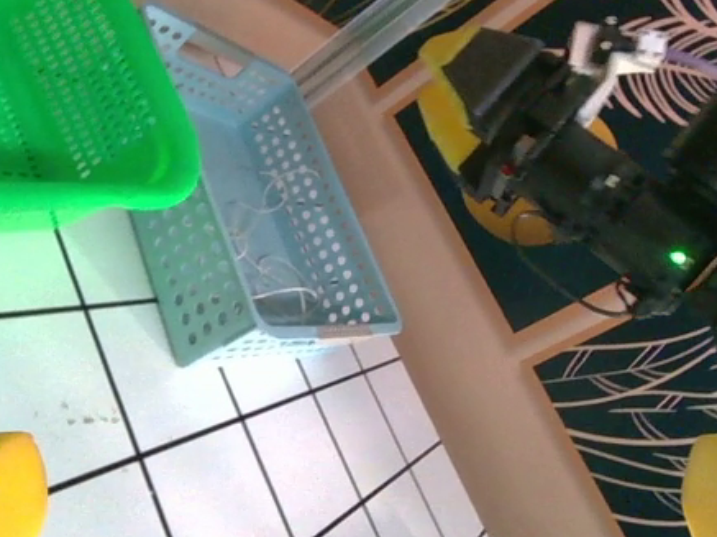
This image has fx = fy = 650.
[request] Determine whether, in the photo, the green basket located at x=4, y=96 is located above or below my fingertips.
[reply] above
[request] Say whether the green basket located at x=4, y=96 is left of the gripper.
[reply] yes
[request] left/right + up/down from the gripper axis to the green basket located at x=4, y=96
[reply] 244 millimeters left / 42 millimeters down
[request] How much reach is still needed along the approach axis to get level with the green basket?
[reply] 368 millimeters
